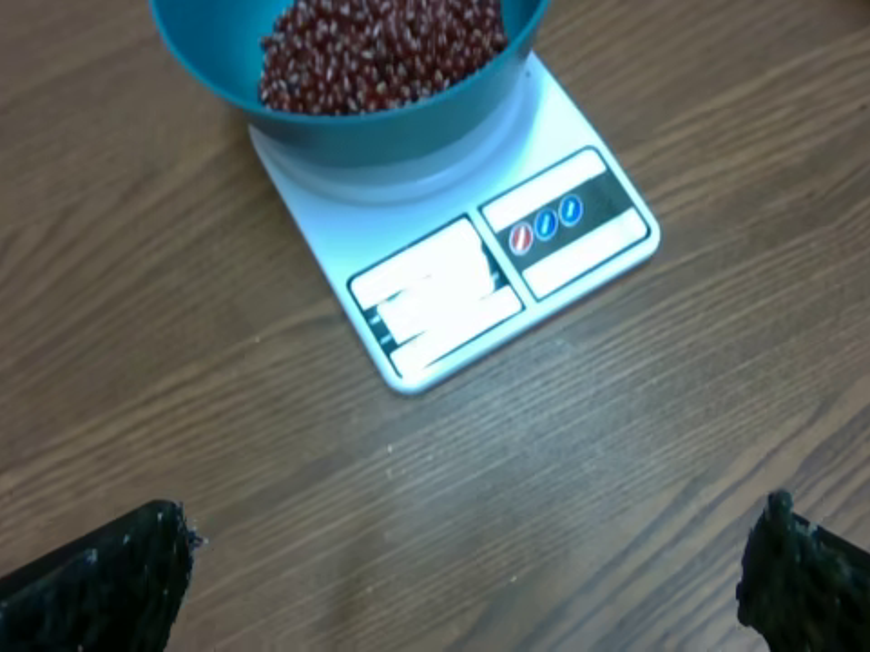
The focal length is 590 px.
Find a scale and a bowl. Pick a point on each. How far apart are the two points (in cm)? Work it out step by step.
Scale: at (464, 238), depth ~ 28.5 cm
Bowl: at (214, 29), depth ~ 26.3 cm
Difference in the image plane ~ 14.5 cm
Depth difference = 28.5 - 26.3 = 2.2 cm
Total distance = sqrt(difference in the image plane**2 + depth difference**2) = sqrt(14.5**2 + 2.2**2) = 14.7 cm
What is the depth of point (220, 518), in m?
0.272
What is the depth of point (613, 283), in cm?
29.7
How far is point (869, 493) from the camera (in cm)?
26.3
